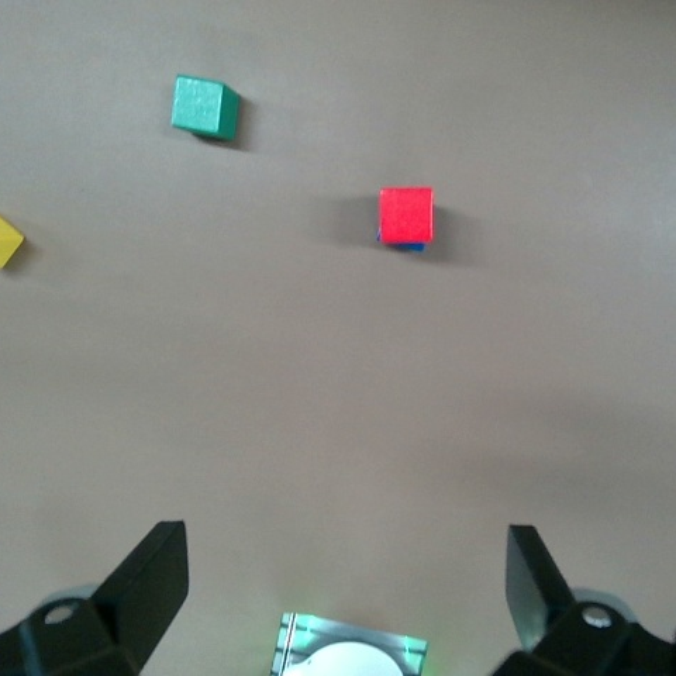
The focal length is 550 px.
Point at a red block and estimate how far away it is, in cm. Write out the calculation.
Pixel: (406, 207)
Edge pixels: (406, 188), (406, 242)
Span in the image = 242 - 188 = 54 px
Actual span ≈ 5.1 cm
Depth = focal length * actual span / span in the image = 550 * 5.1 / 54 = 51.9 cm
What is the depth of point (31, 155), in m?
0.602
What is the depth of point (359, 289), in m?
0.624
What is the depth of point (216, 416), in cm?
66.2
